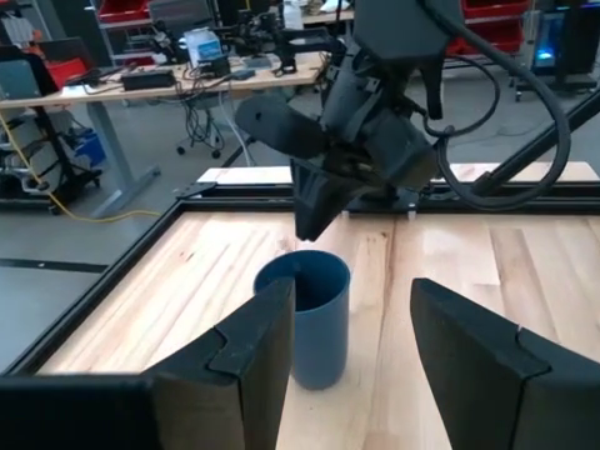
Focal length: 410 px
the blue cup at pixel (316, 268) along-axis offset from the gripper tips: 26.7 cm
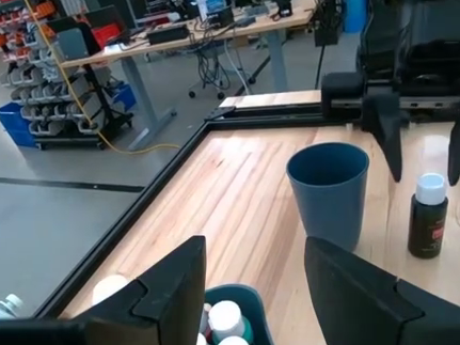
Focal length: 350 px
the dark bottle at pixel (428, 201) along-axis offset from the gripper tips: 23.6 cm
